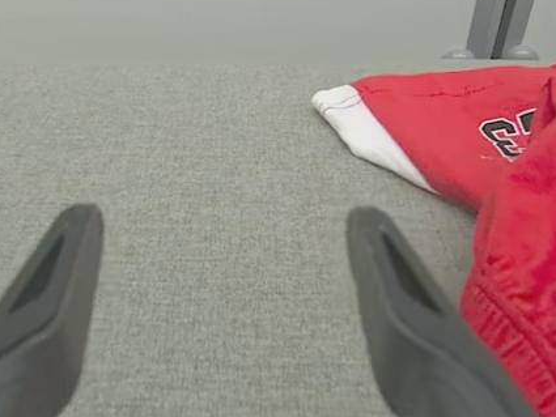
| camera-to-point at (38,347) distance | 7.6 cm |
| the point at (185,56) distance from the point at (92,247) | 63.0 cm |
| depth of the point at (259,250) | 23.7 cm |
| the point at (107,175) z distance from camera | 27.5 cm |
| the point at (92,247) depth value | 9.5 cm |
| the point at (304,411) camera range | 18.5 cm |
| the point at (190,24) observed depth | 67.3 cm |
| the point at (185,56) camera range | 69.6 cm |
